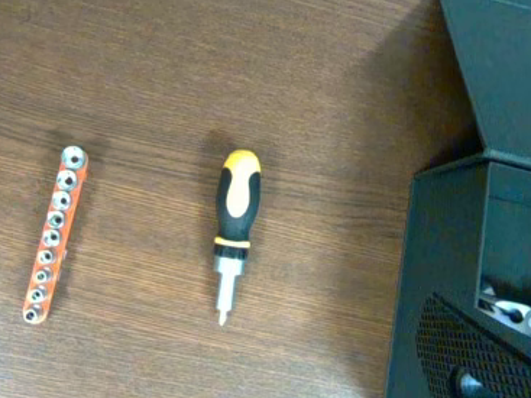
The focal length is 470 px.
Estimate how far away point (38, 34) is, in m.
0.358
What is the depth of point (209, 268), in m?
0.335
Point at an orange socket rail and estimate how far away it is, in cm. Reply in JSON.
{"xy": [74, 162], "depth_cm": 32.5}
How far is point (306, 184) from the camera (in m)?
0.354
